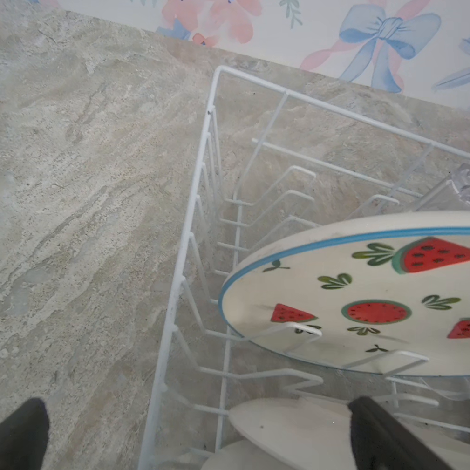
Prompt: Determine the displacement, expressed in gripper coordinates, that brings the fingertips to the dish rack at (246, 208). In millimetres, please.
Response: 55 right; 42 down; 257 forward

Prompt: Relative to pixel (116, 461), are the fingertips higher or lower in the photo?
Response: higher

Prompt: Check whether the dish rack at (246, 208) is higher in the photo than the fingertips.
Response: yes

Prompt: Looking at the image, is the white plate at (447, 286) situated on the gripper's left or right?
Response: right

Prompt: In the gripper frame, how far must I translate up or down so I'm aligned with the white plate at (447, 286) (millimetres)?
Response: 3 up

